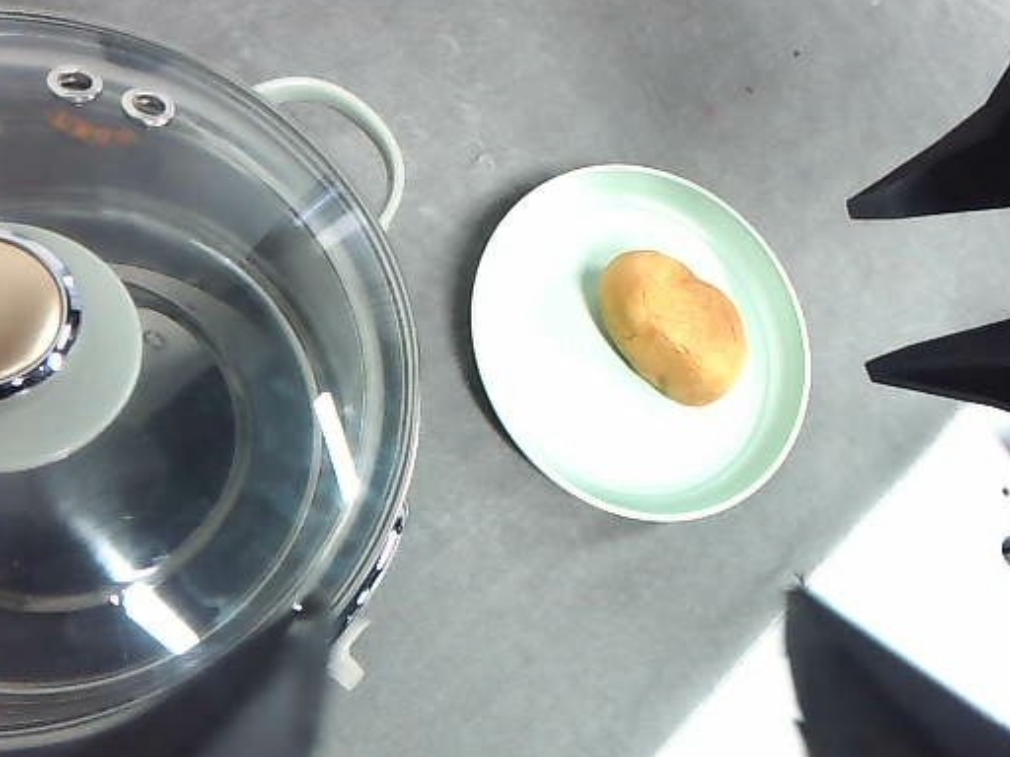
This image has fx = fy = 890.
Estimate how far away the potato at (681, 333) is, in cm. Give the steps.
True size ~ 9.2 cm
Opposite edges: (603, 275), (737, 376)
Apparent size = sqrt((737 - 603)**2 + (376 - 275)**2) = 168 px
Distance = focal length * true size / apparent size = 890 * 9.2 / 168 = 48.7 cm
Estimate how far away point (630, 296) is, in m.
0.479
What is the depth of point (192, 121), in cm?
31.3
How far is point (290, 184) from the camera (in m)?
0.330
